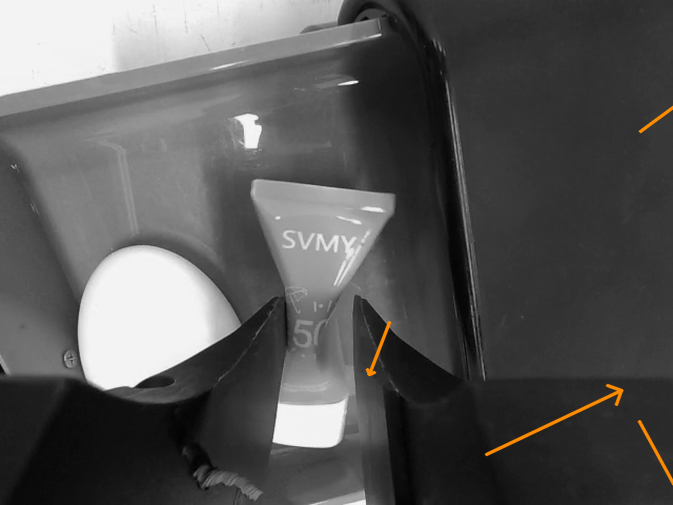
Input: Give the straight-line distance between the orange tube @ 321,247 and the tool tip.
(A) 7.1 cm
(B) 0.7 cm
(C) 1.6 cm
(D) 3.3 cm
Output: D
